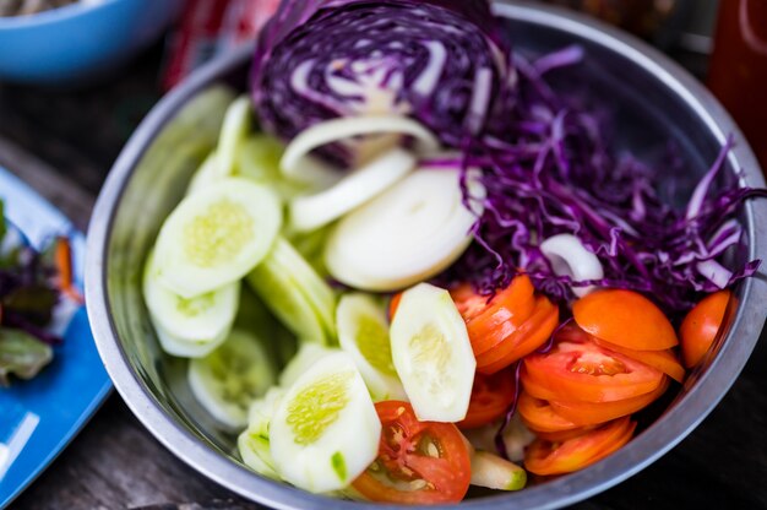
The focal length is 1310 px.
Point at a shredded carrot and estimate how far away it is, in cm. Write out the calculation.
Location: (66, 270)
Opposite edges: (60, 237), (75, 300)
Size in the image = √((75 - 60)² + (300 - 237)²) = 65 px
Real size ≈ 3.1 cm
Depth = focal length · real size / size in the image = 1310 · 3.1 / 65 = 62.5 cm
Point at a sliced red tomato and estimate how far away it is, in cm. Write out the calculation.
Location: (587, 373)
Opposite edges: (525, 367), (662, 379)
Size in the image = √((662 - 525)² + (379 - 367)²) = 138 px
Real size ≈ 5.3 cm
Depth = focal length · real size / size in the image = 1310 · 5.3 / 138 = 50.3 cm
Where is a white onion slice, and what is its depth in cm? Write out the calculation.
Location: (343, 133)
Opposite edges: (282, 157), (422, 125)
Size in the image = √((422 - 282)² + (157 - 125)²) = 144 px
Real size ≈ 6.6 cm
Depth = focal length · real size / size in the image = 1310 · 6.6 / 144 = 60.0 cm
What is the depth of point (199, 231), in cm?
56.2
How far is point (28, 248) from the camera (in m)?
0.621
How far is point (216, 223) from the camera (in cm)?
56.5
